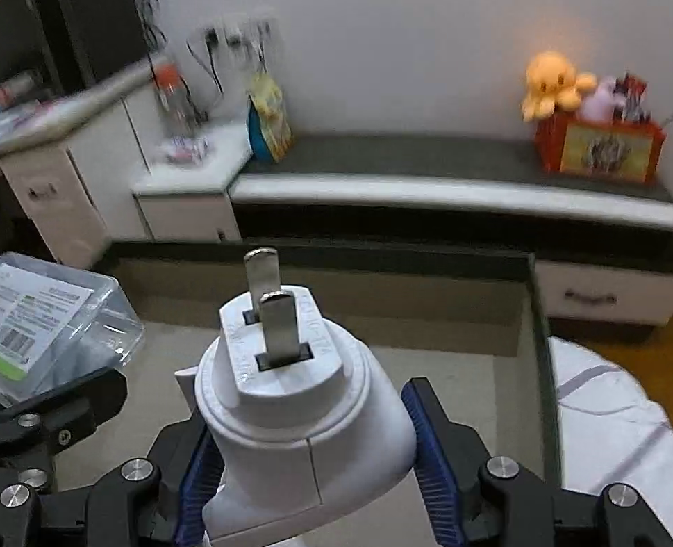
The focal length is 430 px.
The z-distance from the camera to point (242, 97) is 119.1 centimetres.
The camera is separated from point (406, 184) by 95.5 centimetres.
Of point (95, 84) and point (211, 285), the camera is closer to point (211, 285).
Of point (488, 260) and point (401, 90), the one in front from the camera's view is point (488, 260).
A string stretched from point (282, 33) to point (401, 90) would measure 36.3 centimetres.
The depth of point (282, 33) is 103.9 centimetres.
